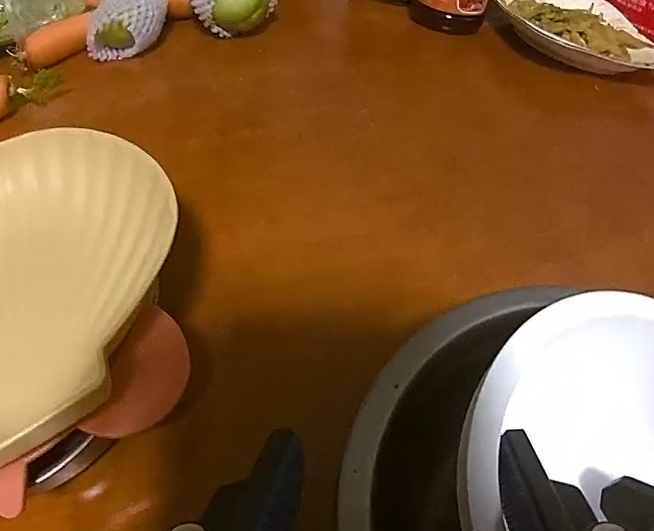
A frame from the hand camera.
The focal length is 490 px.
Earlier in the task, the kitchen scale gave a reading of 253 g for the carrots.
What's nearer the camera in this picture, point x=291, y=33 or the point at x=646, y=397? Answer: the point at x=646, y=397
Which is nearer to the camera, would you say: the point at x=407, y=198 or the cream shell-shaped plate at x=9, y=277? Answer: the cream shell-shaped plate
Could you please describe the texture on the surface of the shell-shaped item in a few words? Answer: Fanned, raised ridges
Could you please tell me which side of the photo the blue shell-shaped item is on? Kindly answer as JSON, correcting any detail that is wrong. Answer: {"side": "left", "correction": "The shell-shaped item is pale yellow, not blue."}
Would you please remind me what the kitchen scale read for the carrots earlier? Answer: The kitchen scale read 253 g for the carrots.
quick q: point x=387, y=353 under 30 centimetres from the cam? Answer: yep
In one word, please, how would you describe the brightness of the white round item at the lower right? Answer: Overexposed
